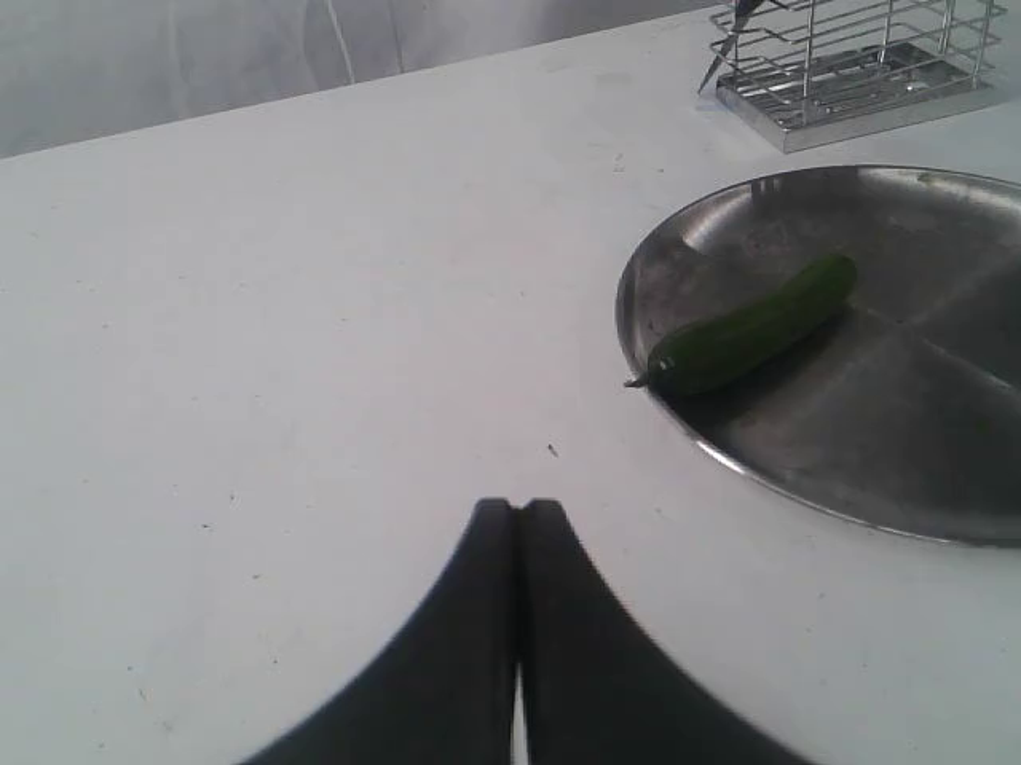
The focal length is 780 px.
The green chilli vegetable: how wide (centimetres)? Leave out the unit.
2.7
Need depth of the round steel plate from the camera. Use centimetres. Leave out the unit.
30.8
